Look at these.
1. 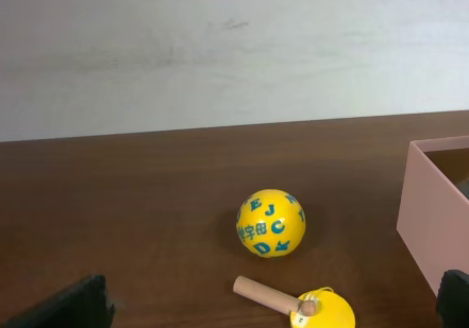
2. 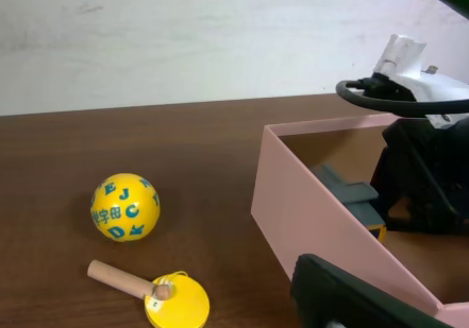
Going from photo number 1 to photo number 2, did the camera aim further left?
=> no
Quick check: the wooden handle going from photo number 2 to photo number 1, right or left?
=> right
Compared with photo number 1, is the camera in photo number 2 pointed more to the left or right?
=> right
